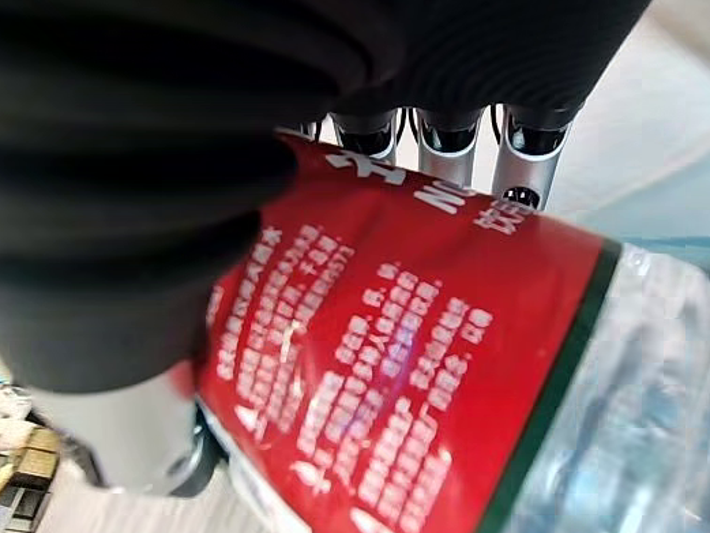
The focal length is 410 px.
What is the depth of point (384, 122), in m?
0.112
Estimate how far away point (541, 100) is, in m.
0.075
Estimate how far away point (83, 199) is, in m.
0.045
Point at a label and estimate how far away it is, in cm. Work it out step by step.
Pixel: (394, 355)
Edge pixels: (311, 529), (455, 186)
Size in the image = sqrt((455 - 311)^2 + (529 - 186)^2) = 372 px
Real size ≈ 7.2 cm
Distance from the camera = focal length * real size / size in the image = 410 * 7.2 / 372 = 7.9 cm
